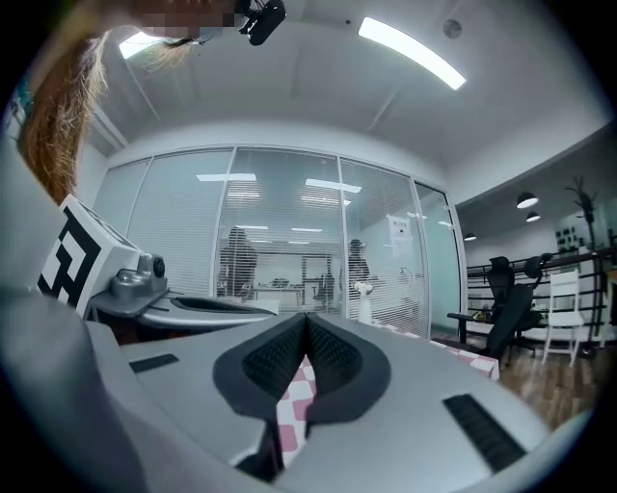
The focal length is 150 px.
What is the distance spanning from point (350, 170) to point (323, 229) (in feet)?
2.457

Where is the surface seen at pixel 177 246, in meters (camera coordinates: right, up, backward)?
(-1.093, -0.027, -0.971)

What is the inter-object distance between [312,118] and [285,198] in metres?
1.226

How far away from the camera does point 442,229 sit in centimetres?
159.8

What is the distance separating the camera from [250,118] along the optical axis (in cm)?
134.4

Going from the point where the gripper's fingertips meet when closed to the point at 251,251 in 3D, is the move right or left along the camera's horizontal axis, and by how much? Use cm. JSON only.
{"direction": "left", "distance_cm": 44.7}

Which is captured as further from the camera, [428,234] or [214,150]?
[428,234]

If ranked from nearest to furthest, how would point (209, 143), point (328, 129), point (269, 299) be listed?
1. point (269, 299)
2. point (209, 143)
3. point (328, 129)

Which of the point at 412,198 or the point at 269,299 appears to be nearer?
the point at 269,299

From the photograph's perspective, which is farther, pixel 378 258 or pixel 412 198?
pixel 412 198

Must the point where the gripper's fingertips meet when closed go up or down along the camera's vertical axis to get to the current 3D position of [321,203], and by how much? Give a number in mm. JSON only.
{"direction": "up", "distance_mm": 408}

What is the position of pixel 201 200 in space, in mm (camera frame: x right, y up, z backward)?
(-949, 371, -1081)

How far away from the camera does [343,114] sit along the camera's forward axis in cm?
161.2

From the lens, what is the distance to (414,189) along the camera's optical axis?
154.6cm

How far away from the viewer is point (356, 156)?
1.479 meters

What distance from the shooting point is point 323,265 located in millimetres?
1181

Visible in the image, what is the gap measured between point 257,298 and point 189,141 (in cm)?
186.3

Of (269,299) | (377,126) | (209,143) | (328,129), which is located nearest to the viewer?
(269,299)

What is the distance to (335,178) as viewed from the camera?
1.366m

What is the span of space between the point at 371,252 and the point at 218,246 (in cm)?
132.2

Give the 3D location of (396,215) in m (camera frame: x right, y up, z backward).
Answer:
(0.953, 0.301, -1.423)

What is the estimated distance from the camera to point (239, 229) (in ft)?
3.641

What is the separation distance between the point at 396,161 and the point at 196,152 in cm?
241.0

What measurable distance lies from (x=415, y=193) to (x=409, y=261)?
2.934 ft

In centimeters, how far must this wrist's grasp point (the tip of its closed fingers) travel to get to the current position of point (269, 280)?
104.8

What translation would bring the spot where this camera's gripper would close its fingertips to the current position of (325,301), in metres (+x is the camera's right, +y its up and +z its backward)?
(0.141, -0.428, -1.020)

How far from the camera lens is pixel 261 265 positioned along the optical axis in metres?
1.094
